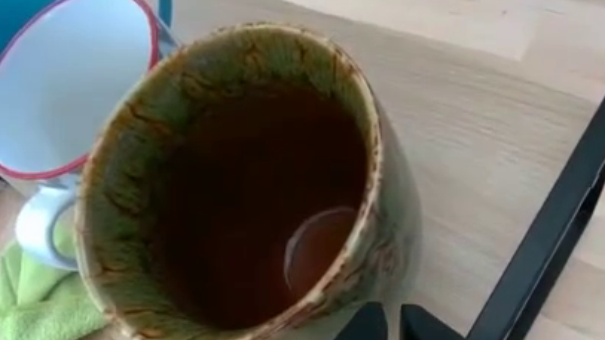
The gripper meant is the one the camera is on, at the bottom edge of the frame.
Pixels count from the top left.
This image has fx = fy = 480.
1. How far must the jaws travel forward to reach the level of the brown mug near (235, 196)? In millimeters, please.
about 98 mm
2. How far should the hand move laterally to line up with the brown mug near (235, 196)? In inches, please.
2.3 in left
